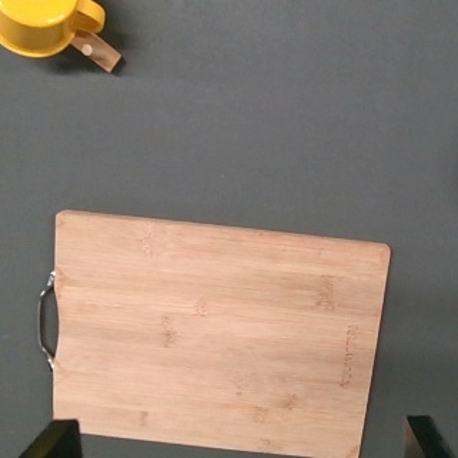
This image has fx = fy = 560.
Q: Tell me how wide the bamboo cutting board is. Report lengths in centimeters.
A: 32.4 cm.
Q: How much distance separates the camera from the bamboo cutting board in centimeters?
A: 56.4 cm.
